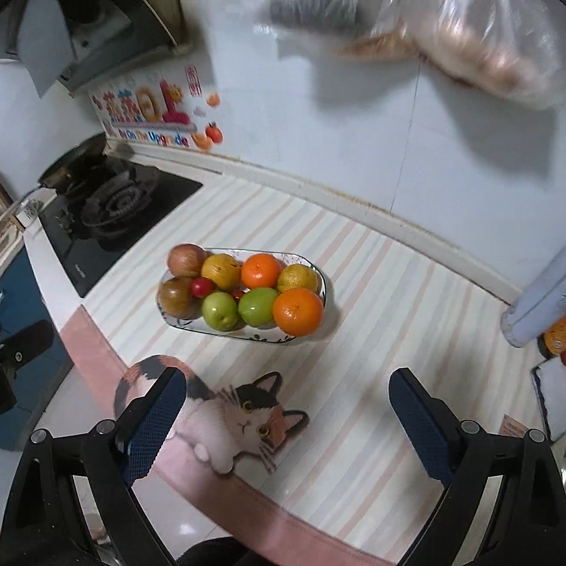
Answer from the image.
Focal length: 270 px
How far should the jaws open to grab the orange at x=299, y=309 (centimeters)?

6.3

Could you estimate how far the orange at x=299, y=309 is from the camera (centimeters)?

32.6

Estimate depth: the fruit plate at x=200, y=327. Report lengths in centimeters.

38.6

